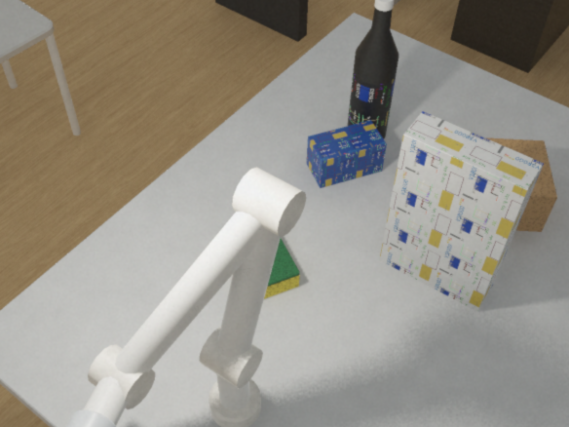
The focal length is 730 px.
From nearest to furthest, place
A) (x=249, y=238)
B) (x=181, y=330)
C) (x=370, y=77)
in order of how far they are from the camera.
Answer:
(x=249, y=238), (x=181, y=330), (x=370, y=77)

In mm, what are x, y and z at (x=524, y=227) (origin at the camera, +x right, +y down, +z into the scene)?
(411, 24, 1249)

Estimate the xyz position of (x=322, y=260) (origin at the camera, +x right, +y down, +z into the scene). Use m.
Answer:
(0.062, 0.079, 1.211)

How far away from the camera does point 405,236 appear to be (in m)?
1.131

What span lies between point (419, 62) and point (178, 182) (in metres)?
0.590

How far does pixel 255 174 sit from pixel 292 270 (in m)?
0.386

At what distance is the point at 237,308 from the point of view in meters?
0.860

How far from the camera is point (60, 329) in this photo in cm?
112.2

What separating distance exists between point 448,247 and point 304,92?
1.746 ft

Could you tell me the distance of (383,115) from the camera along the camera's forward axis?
133.4 cm

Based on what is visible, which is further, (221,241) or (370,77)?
(370,77)

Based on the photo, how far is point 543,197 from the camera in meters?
1.188

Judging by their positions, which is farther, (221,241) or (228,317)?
(228,317)

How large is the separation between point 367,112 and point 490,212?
1.303 feet

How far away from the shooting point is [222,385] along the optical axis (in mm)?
952

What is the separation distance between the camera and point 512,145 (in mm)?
1260

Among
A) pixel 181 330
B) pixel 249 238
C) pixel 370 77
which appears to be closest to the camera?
pixel 249 238

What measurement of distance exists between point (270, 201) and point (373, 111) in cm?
59.8

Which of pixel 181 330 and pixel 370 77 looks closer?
pixel 181 330

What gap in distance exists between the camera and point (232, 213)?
127.3cm

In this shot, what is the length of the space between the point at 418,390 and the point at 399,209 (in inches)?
10.57

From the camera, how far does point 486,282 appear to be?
1.091 metres

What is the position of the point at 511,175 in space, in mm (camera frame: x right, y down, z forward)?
(293, -48, 943)
